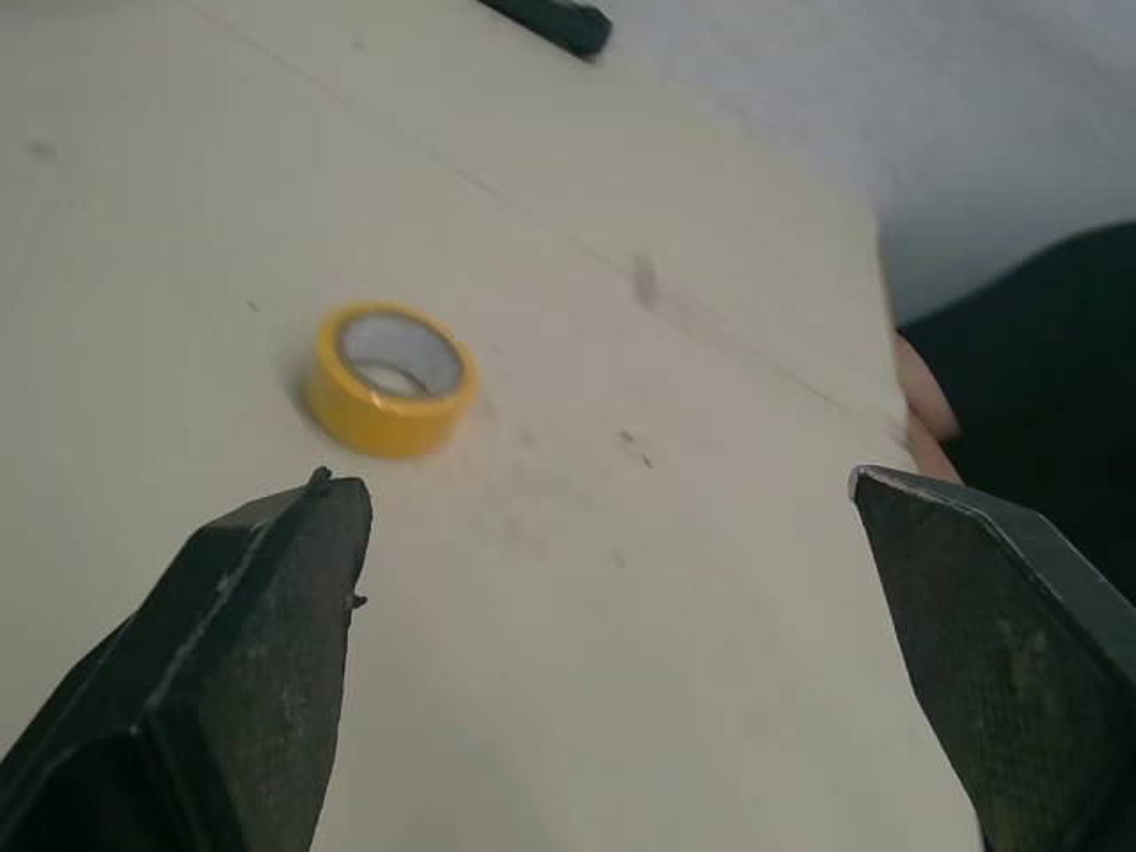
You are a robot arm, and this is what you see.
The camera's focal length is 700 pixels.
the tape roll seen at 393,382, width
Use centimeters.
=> 4 centimeters
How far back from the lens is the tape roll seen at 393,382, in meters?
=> 0.20 meters
